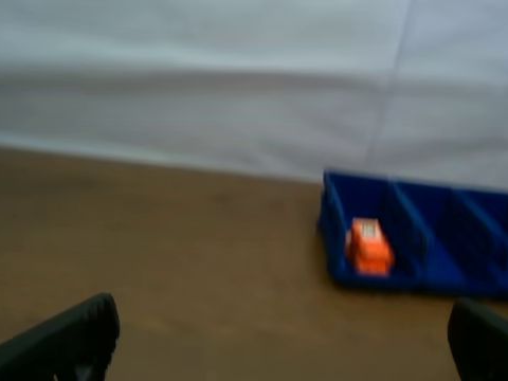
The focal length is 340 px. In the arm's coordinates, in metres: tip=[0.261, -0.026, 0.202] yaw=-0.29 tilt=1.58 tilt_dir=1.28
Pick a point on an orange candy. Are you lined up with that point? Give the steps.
Orange candy: pixel (369, 245)
Where the gripper would land if it went straight down: below the picture
Error right in the picture ≈ 0.114 m
Error up in the picture ≈ 0.262 m
Picture right, in the arm's axes = (cos(yaw), sin(yaw)) = (cos(-0.29), sin(-0.29)) = (0.958, -0.286)
Picture up, in the arm's axes = (-sin(yaw), cos(yaw)) = (0.286, 0.958)
Move = error right * picture right + error up * picture up = 0.114 * (0.958, -0.286) + 0.262 * (0.286, 0.958) = (0.184, 0.218) m
Goal = tip + move = (0.261, -0.026) + (0.184, 0.218) = (0.445, 0.192) m
Distance to move = sqrt(0.184^2 + 0.218^2) = 0.285 m
Lined up (within 0.02 m)? 0.285 >= 0.02, so no
